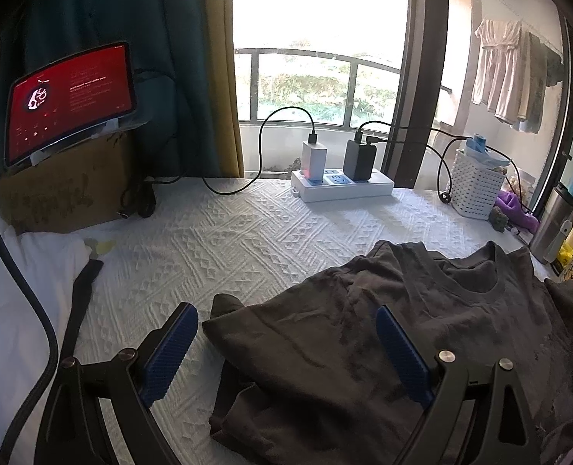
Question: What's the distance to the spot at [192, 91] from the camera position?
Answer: around 29.8cm

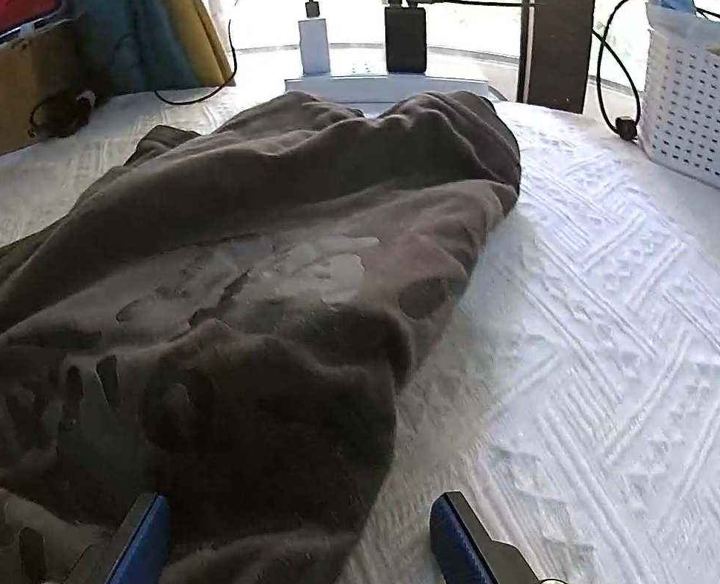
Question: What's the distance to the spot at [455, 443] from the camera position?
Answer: around 13.1cm

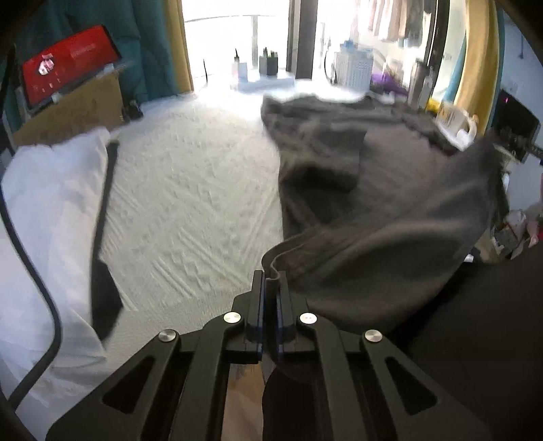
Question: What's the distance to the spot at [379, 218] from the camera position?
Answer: around 17.0cm

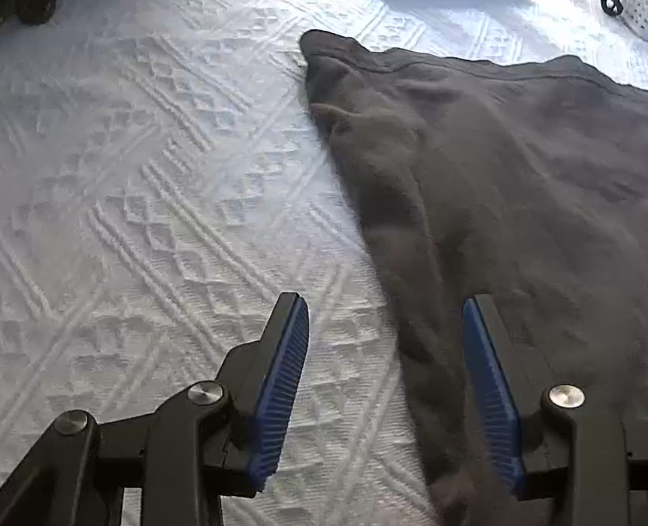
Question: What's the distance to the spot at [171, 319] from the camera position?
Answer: around 15.5cm

